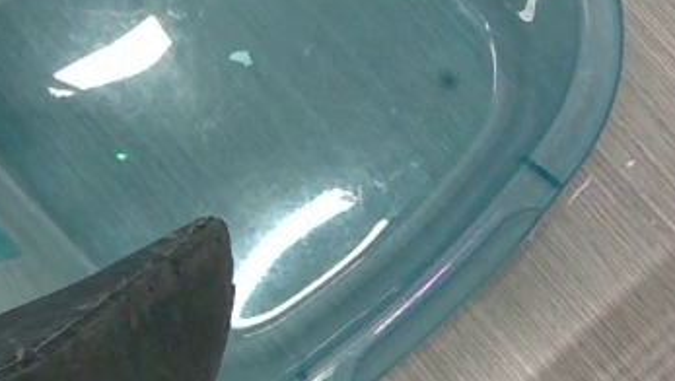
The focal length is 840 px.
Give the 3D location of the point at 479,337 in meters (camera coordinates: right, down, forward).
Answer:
(0.059, 0.060, 0.343)

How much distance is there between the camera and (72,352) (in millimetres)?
101

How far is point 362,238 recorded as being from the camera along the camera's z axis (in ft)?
1.158

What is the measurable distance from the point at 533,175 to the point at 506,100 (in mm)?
90

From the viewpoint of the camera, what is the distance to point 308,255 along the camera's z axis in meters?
0.355

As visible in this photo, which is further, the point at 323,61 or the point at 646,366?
the point at 323,61

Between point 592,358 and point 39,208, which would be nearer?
point 592,358

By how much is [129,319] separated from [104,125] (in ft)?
0.881

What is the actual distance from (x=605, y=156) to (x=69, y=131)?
0.735 ft

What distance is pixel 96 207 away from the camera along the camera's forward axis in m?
0.367

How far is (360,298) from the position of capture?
0.350 meters

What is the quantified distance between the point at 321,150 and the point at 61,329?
0.259m

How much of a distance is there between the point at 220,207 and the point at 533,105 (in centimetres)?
13.7

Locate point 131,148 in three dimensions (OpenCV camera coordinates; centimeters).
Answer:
(-8.3, -1.8, 36.8)

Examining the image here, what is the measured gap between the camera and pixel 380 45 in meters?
0.361

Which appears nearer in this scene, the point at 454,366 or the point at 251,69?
the point at 454,366

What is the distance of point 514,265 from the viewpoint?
0.344m

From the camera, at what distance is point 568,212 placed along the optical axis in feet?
1.128

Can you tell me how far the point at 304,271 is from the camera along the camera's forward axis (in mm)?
354

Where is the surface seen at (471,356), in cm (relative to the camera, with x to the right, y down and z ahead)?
(5.5, 6.8, 34.3)

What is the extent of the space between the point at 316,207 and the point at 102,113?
9.7 centimetres
